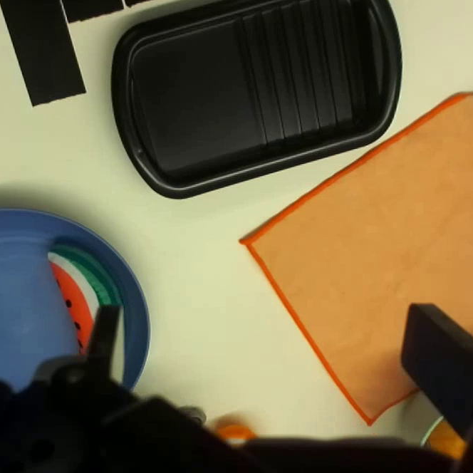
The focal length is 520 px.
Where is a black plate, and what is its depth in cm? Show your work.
Location: (200, 100)
Opposite edges: (115, 123), (400, 41)
Span in the image = √((400 − 115)² + (123 − 41)²) = 297 px
Actual span ≈ 25.6 cm
Depth = focal length × actual span ÷ span in the image = 520 × 25.6 ÷ 297 = 44.8 cm
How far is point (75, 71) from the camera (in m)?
0.462
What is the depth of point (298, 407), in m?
0.596
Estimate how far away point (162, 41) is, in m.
0.458
